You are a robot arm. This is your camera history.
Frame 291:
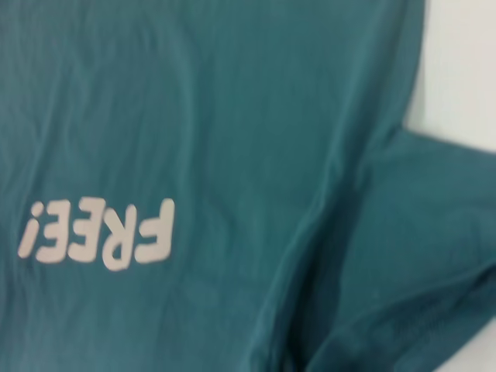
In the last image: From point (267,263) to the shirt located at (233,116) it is 11.6 centimeters.
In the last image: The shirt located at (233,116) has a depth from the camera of 34.9 centimeters.
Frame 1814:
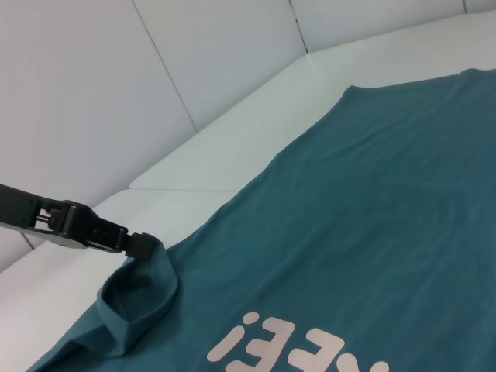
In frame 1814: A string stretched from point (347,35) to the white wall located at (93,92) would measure 57.6 centimeters.
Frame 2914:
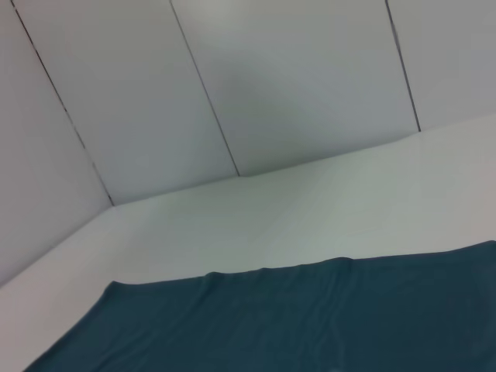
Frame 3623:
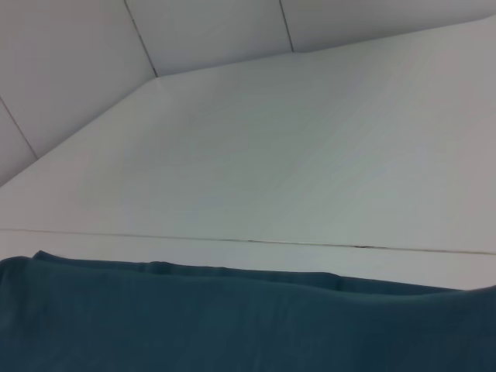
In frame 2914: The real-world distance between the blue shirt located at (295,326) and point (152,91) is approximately 70.9 centimeters.
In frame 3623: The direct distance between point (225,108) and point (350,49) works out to 26.6 centimeters.
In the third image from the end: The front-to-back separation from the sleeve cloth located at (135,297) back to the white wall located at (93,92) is 36.8 centimeters.
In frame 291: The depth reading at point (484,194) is 24.4 centimeters.
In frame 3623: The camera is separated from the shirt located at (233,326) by 37.4 centimeters.
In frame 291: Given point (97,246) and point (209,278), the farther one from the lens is point (97,246).
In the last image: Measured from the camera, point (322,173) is 53.3 centimeters away.
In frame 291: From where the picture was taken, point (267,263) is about 29.6 centimeters away.
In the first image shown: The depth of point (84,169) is 41.9 centimeters.
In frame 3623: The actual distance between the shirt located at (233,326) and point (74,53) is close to 82.3 centimeters.
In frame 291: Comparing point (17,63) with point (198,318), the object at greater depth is point (17,63).
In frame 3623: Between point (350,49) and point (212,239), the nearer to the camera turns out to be point (212,239).
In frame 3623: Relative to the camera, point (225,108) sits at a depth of 82.6 centimeters.
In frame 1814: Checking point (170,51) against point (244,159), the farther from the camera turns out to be point (170,51).
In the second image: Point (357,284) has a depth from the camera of 35.8 centimeters.
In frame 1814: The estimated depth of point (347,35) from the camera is 107.1 centimeters.
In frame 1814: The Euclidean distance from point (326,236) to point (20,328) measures 36.9 centimeters.
